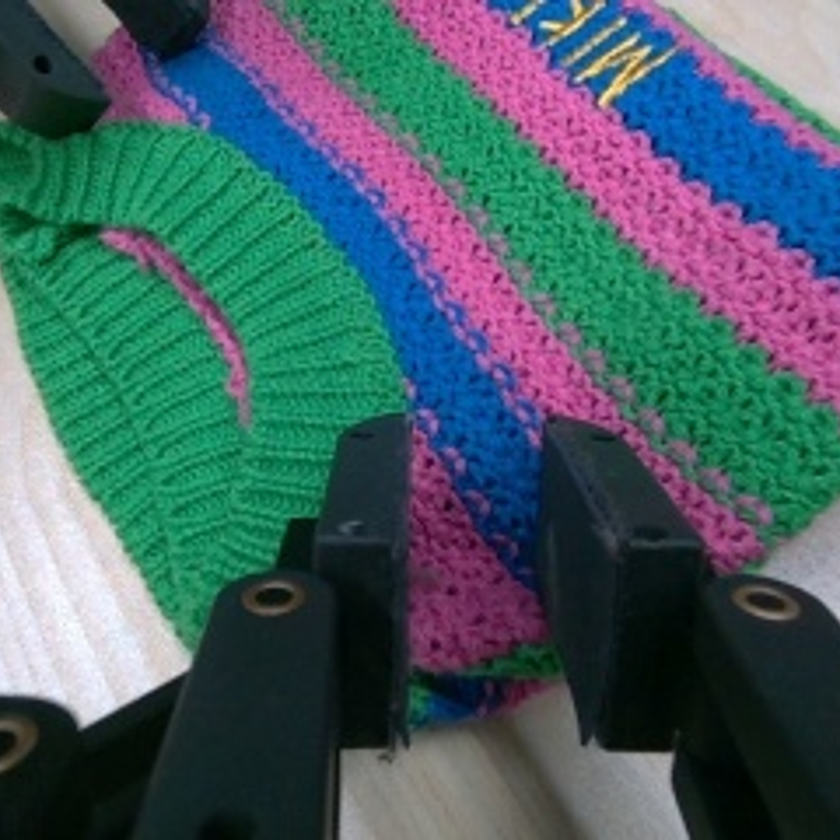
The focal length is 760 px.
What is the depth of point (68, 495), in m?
0.129
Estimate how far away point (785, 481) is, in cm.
8.9
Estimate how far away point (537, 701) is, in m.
0.095
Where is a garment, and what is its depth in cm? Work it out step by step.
Location: (474, 215)
Endpoints: (98, 503), (778, 91)
Apparent span = sqrt((778 - 98)^2 + (503 - 91)^2) = 795 px
Physical span: about 11.7 cm
Depth = focal length * physical span / apparent span = 760 * 11.7 / 795 = 11.2 cm
